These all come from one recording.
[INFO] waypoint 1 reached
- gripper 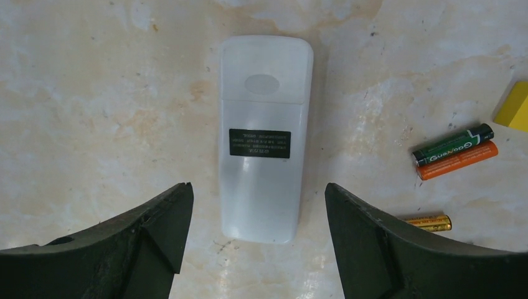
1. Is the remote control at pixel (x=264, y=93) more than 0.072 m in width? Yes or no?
No.
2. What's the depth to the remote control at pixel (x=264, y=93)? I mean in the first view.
0.152 m.
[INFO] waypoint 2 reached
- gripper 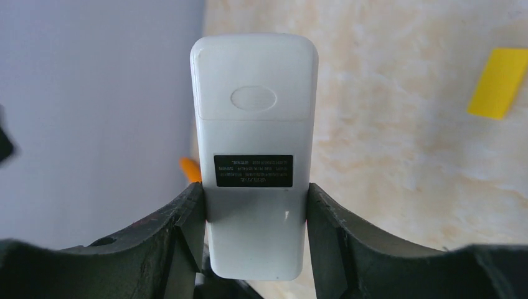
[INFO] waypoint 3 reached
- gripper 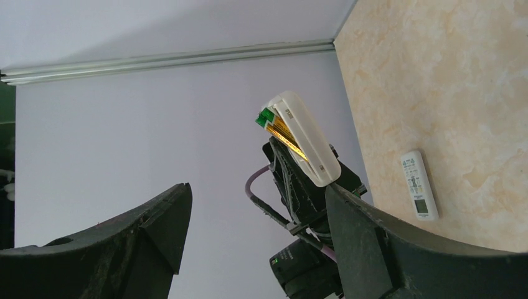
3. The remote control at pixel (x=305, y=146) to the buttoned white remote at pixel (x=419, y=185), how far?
0.461 m.
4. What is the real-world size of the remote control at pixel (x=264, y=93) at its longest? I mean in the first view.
0.133 m.
